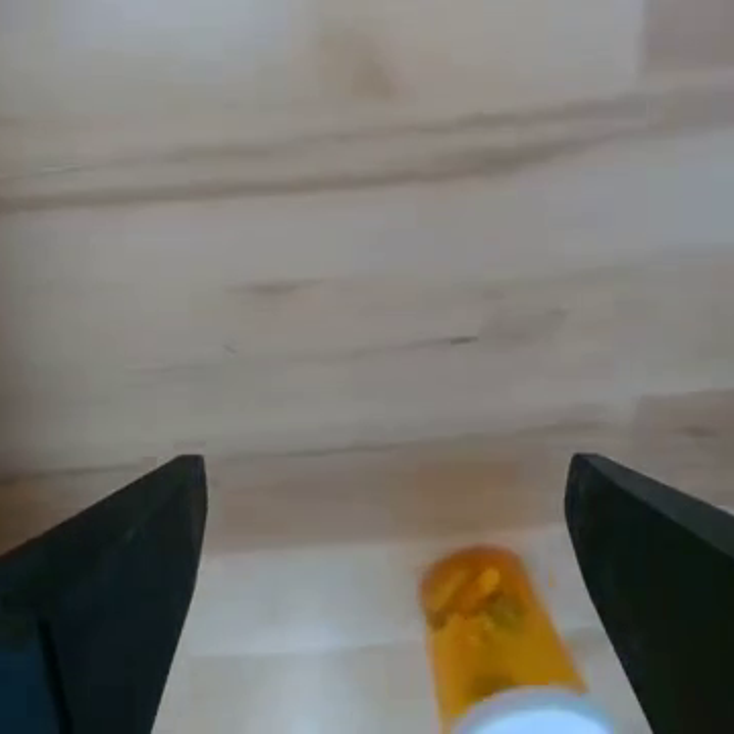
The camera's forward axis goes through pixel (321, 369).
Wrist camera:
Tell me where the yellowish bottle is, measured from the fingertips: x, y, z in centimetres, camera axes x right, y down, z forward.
(3.6, 6.4, 6.4)

